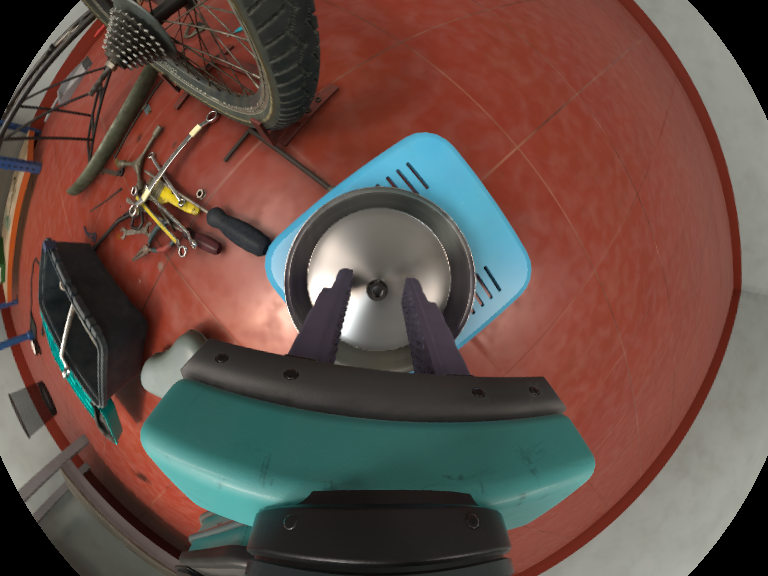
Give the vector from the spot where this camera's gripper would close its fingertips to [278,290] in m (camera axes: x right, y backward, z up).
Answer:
(-0.095, -0.017, -0.003)

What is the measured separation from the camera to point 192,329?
0.370 m

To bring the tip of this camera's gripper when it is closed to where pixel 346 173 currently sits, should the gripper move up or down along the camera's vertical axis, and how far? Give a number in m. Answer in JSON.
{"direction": "up", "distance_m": 0.172}

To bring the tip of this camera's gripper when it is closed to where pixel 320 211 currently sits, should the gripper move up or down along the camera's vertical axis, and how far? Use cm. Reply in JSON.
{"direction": "up", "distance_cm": 5.6}

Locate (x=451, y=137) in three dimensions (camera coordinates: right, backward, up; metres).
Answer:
(0.111, -0.353, 0.247)

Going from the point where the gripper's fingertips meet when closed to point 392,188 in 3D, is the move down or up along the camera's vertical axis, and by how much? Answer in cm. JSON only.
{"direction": "up", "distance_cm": 7.3}

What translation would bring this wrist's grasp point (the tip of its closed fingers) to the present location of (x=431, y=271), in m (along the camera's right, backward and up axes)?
(0.047, -0.010, 0.013)

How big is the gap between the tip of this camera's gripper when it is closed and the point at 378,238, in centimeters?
4.1

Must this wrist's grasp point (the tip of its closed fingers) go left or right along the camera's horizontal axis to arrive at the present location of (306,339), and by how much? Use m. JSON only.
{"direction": "left", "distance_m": 0.028}

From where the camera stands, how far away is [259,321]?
1.237 feet

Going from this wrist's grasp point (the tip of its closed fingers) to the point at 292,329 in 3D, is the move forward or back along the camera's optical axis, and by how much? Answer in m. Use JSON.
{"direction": "forward", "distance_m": 0.174}

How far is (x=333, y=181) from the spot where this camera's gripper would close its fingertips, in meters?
0.228

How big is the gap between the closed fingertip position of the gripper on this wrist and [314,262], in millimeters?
59

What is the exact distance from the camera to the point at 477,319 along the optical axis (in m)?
0.240

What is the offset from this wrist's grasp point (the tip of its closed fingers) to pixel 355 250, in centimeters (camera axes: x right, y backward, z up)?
(-1.9, -0.4, 3.1)

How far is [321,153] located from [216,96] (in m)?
0.220

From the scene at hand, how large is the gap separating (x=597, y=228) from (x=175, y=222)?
0.809m

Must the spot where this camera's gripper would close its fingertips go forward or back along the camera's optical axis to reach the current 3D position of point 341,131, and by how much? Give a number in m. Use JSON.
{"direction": "forward", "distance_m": 0.134}

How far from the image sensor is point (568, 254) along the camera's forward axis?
395 millimetres

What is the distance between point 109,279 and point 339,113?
60.4cm
